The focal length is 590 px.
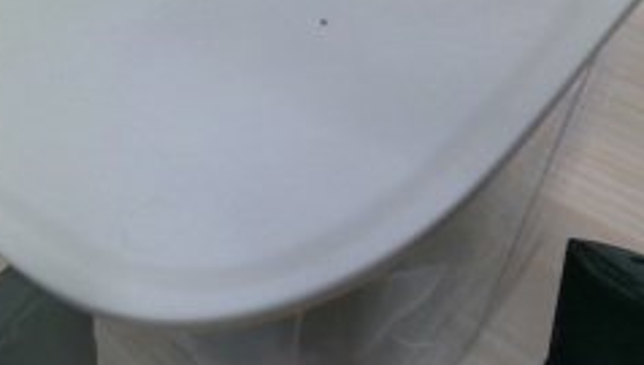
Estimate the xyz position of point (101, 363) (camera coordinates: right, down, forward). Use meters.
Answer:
(-0.073, 0.060, 0.185)

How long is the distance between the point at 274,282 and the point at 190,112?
3.8 centimetres

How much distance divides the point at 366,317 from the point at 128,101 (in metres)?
0.056

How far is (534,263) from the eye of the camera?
0.203 meters

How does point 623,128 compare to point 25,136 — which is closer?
point 25,136

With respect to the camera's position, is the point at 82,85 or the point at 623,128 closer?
the point at 82,85

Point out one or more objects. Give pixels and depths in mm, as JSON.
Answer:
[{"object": "lid", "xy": [201, 101], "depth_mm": 100}]

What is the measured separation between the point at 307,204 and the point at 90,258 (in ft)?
0.102

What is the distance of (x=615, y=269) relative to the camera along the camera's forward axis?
0.088 m

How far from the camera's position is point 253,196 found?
3.32 inches

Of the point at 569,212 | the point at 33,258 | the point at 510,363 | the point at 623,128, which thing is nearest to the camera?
the point at 33,258

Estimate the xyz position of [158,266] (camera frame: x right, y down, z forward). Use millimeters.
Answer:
(-23, 12, 79)

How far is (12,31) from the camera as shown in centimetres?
12.0

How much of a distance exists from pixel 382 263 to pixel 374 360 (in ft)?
0.153

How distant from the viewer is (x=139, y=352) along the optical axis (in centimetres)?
18.6

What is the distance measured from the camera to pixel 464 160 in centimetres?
8.4

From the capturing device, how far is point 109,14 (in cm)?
12.0

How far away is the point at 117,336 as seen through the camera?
0.191 meters
